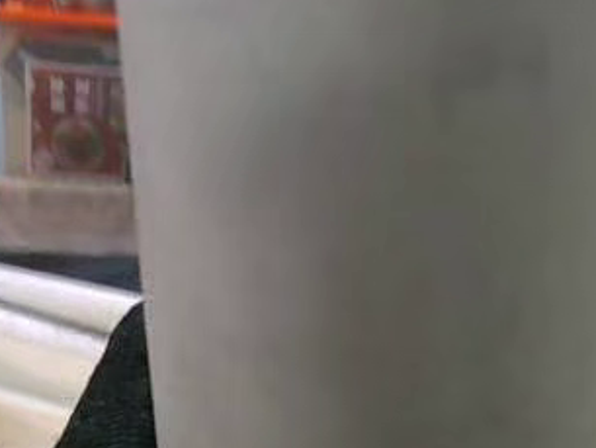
### How far does the spot at (x=28, y=345) lie from the point of view of this shot?
(A) 0.513 m (B) 0.306 m
A

### Give me the depth of the spot at (x=569, y=394).
(A) 0.030 m (B) 0.057 m
B

### i need the depth for the spot at (x=399, y=53)
(A) 0.074 m (B) 0.049 m
B

### The spot at (x=436, y=18) is how far from the camera?
(A) 0.097 m (B) 0.048 m
B

### At what distance from the camera does the spot at (x=505, y=218) appear?
(A) 0.052 m (B) 0.112 m (C) 0.011 m (D) 0.024 m
A

